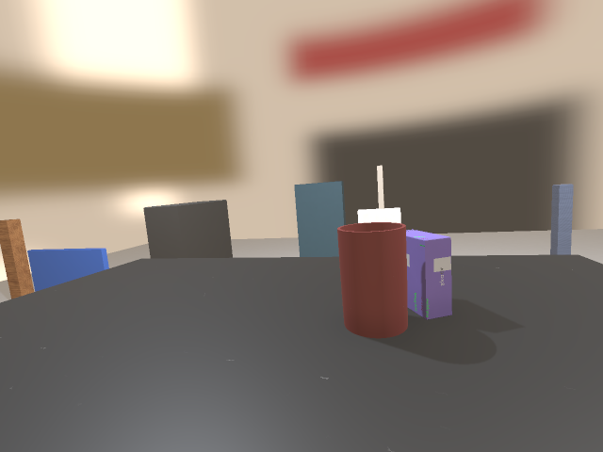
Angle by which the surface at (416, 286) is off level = 90°
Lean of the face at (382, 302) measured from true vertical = 1°
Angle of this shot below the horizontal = 7°
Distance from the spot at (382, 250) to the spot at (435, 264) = 3.8 inches
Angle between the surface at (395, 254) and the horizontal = 90°
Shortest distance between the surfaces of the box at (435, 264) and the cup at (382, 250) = 0.9 inches
